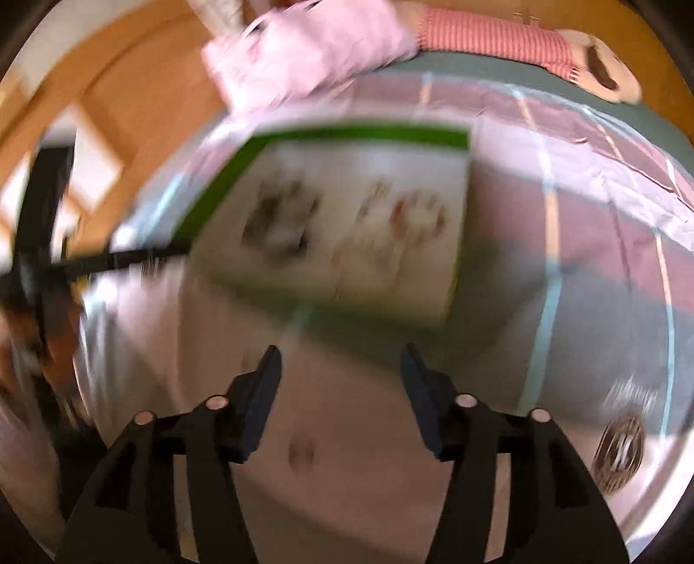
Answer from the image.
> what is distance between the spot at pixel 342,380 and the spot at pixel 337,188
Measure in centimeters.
22.1
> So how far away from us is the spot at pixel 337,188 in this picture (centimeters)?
31.3
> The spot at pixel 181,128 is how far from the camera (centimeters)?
50.4
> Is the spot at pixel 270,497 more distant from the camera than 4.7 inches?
yes
